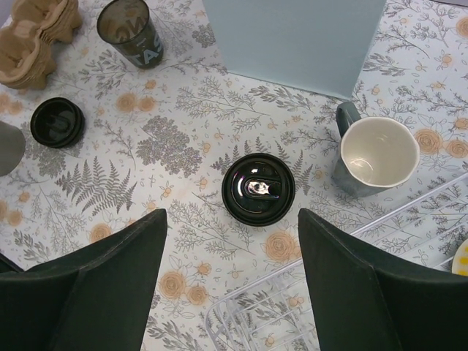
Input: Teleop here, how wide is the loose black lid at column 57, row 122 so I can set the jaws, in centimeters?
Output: 9.6 centimeters.
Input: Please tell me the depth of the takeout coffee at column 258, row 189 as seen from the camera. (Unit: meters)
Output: 0.336 meters.
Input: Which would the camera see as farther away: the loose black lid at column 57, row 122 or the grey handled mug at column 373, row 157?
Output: The loose black lid.
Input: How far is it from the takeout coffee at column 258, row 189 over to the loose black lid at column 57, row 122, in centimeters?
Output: 39.6 centimeters.
